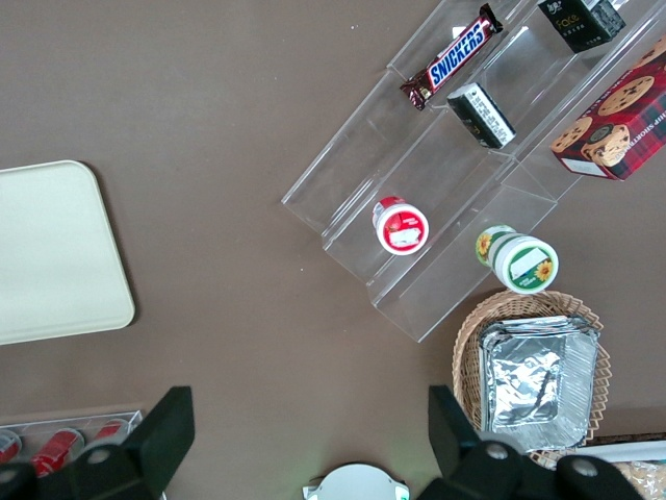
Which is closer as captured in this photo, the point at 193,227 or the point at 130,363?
the point at 193,227

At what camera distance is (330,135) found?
573 millimetres

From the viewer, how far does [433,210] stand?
0.611 metres

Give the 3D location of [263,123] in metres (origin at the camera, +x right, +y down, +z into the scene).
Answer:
(-0.104, -0.169, 0.566)

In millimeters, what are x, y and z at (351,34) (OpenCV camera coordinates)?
(15, -275, 538)

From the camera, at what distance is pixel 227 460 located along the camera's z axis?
72.8cm

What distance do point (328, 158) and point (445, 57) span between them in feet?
0.646

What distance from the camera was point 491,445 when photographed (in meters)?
0.102

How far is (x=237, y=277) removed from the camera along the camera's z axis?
630 mm

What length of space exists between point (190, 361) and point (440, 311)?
0.405m

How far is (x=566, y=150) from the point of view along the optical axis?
46.8 cm

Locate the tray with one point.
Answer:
[52,255]

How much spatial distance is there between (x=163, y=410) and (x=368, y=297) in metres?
0.533

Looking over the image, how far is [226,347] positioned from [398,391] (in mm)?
294

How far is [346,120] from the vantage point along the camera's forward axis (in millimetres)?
567

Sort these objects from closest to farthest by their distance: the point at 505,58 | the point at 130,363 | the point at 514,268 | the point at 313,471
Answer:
the point at 514,268 → the point at 505,58 → the point at 130,363 → the point at 313,471

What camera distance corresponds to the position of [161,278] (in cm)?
62.7

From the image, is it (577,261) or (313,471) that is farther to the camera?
(313,471)
